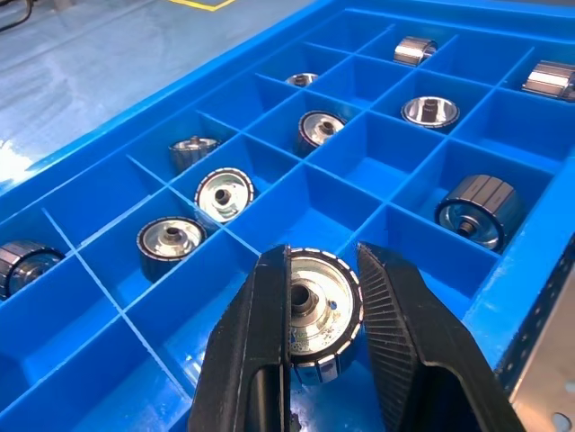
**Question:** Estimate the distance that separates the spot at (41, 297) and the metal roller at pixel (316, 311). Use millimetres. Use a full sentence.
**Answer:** The actual distance between the spot at (41, 297) and the metal roller at pixel (316, 311) is close to 141 mm.

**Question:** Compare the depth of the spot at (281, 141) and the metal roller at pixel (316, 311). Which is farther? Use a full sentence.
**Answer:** Ranking the spot at (281, 141) and the metal roller at pixel (316, 311) by depth, the farther comes out as the spot at (281, 141).

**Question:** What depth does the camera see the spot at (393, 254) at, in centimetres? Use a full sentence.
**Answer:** The spot at (393, 254) appears at a camera distance of 9.1 cm.

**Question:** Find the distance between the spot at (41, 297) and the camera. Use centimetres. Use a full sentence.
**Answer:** In this image, the depth of the spot at (41, 297) is roughly 16.6 cm.

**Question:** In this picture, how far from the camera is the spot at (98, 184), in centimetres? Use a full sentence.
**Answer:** From where the picture was taken, the spot at (98, 184) is about 20.5 cm away.

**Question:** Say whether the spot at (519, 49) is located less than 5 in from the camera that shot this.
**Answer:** no

